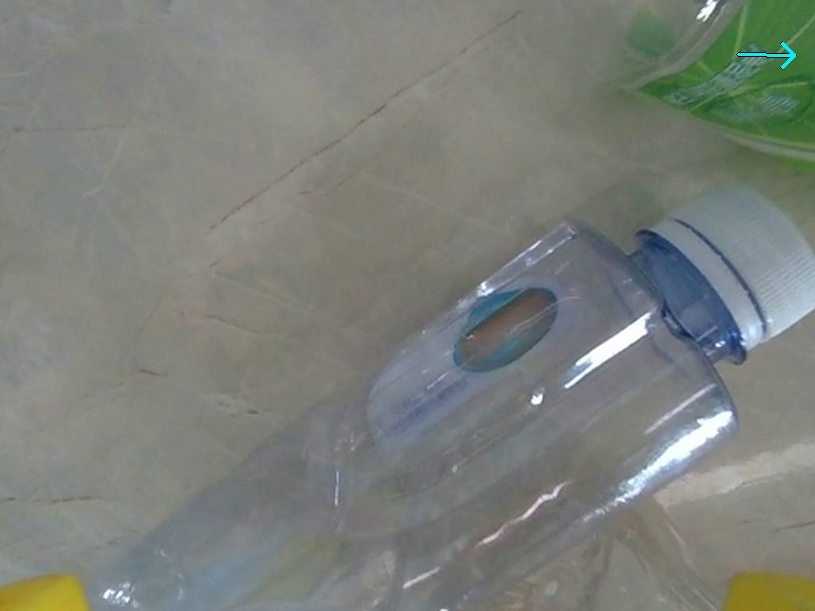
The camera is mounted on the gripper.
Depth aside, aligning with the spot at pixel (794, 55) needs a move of six centimetres to the right and seven centimetres up.
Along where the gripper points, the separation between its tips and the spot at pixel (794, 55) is four centimetres.
